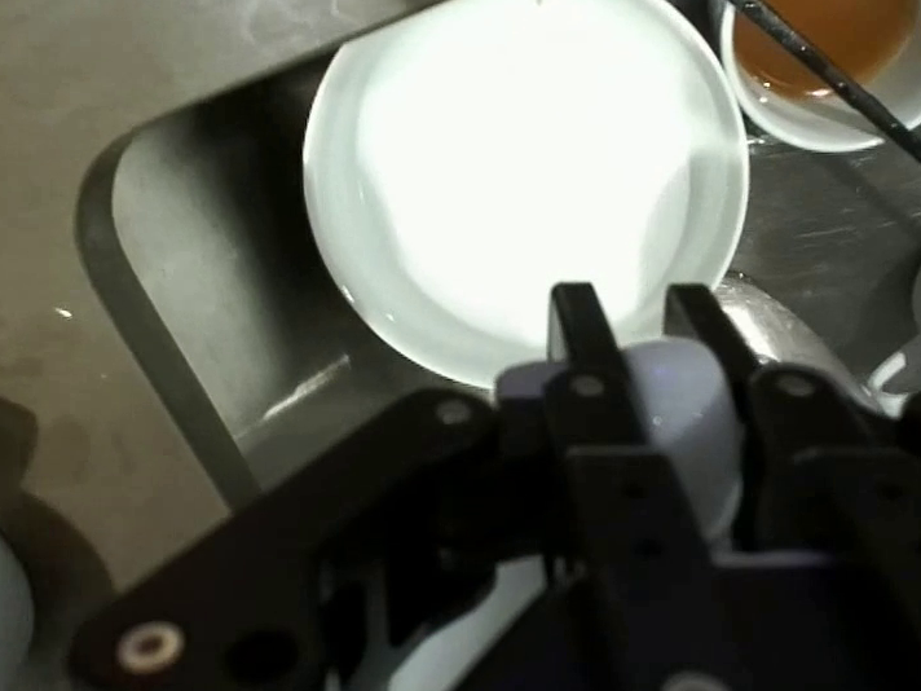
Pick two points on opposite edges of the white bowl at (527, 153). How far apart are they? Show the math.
Physical size ≈ 15.9 cm
Edges: (325, 261), (729, 96)
Size in pixels = √((729 - 325)² + (261 - 96)²) = 436 px
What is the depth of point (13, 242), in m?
0.24
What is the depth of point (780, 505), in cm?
11.1
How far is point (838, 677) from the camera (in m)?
0.08
